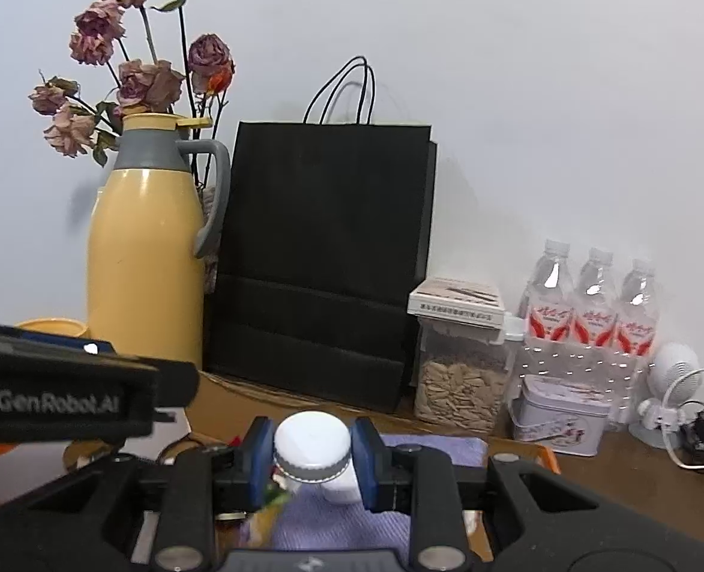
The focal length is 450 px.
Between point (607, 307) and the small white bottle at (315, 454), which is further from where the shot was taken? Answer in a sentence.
Of the small white bottle at (315, 454) and point (607, 307), the camera is farther from point (607, 307).
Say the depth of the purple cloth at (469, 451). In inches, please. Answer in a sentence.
The camera is separated from the purple cloth at (469, 451) by 9.3 inches.
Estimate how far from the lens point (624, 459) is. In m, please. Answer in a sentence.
Point (624, 459) sits 0.426 metres from the camera.
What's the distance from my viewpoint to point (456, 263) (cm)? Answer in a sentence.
The range from the camera to point (456, 263) is 58.8 centimetres.
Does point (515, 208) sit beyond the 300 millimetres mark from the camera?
Yes.
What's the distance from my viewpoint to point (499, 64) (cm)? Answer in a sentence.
Seen from the camera, point (499, 64) lies at a depth of 53.5 centimetres.
